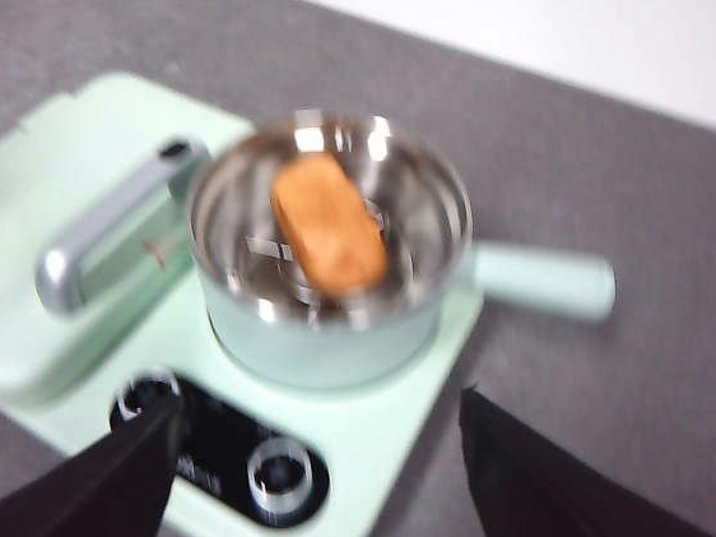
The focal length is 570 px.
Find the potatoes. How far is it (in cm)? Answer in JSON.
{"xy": [329, 222], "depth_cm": 32.0}
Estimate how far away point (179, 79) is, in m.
0.614
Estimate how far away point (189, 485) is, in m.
0.307
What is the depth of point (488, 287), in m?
0.335
